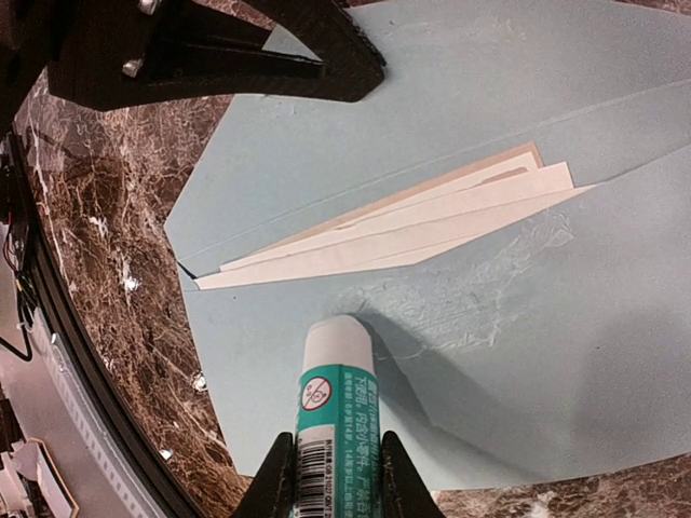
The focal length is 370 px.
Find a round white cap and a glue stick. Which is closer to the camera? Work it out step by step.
Round white cap: pixel (339, 340), depth ≈ 10.6 cm
Glue stick: pixel (337, 479), depth ≈ 7.0 cm
Comparison: 7.0 < 10.6
Answer: glue stick
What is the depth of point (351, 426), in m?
0.083
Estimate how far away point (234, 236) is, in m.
0.144
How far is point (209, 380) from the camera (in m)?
0.161
